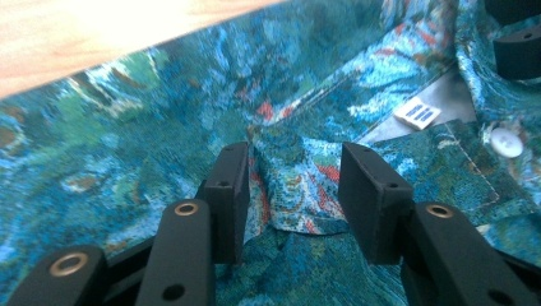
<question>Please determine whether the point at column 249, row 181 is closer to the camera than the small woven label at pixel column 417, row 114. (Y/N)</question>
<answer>Y.</answer>
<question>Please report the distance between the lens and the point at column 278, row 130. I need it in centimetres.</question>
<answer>It's 12.0 cm away.</answer>
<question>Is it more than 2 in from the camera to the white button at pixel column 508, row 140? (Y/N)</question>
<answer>Y.</answer>
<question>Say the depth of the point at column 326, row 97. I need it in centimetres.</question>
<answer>The depth is 13.0 cm.</answer>
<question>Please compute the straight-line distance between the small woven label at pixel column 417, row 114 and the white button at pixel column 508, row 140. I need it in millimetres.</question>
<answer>The distance is about 43 mm.</answer>
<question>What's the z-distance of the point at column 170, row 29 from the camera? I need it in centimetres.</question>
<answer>The point at column 170, row 29 sits about 15.2 cm away.</answer>
